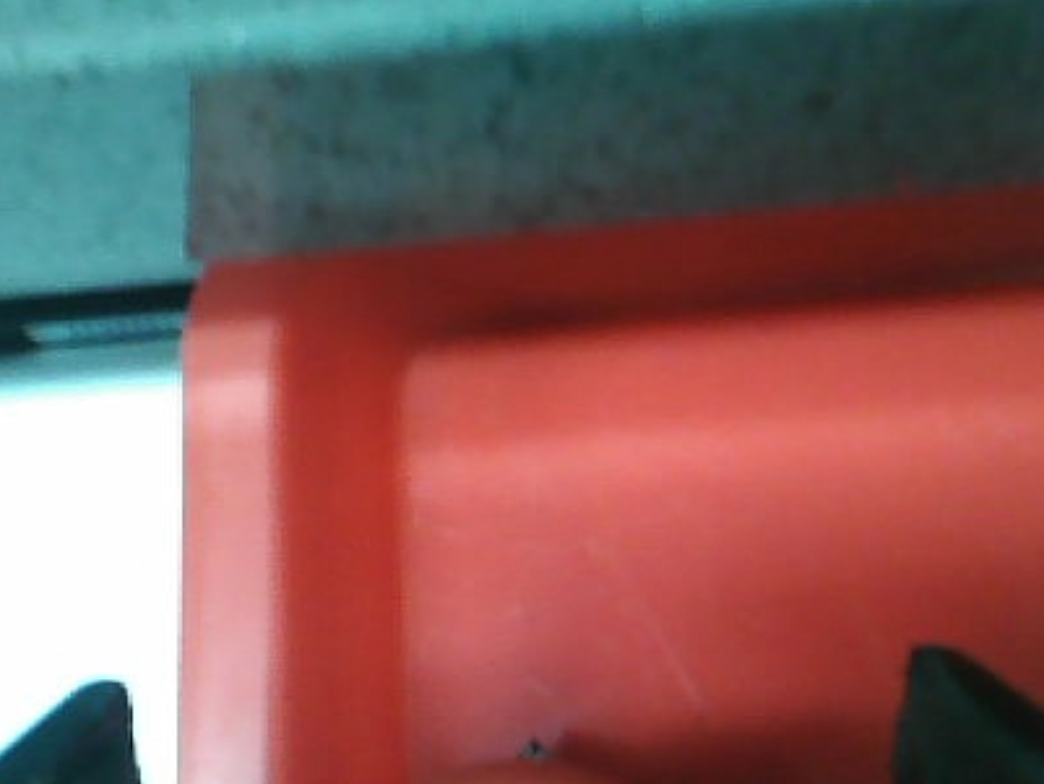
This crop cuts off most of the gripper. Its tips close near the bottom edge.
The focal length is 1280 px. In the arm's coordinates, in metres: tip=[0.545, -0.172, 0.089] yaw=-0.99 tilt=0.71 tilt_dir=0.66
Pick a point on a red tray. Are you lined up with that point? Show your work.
Red tray: at (633, 496)
Where the gripper would land if lowered vertically: (539, 768)
Error right in the image ≈ 0.010 m
Error up in the image ≈ 0.041 m
Image right, in the arm's axes = (cos(yaw), sin(yaw)) = (cos(-0.99), sin(-0.99)) = (0.549, -0.836)
Image up, in the arm's axes = (-sin(yaw), cos(yaw)) = (0.836, 0.549)
Move = error right × image right + error up × image up = 0.010 × (0.549, -0.836) + 0.041 × (0.836, 0.549) = (0.040, 0.014) m
Goal = tip + move = (0.545, -0.172) + (0.040, 0.014) = (0.585, -0.158) m
Distance to move = √(0.040² + 0.014²) = 0.042 m
Lined up (within 0.02 m)? 0.042 ≥ 0.02, so no
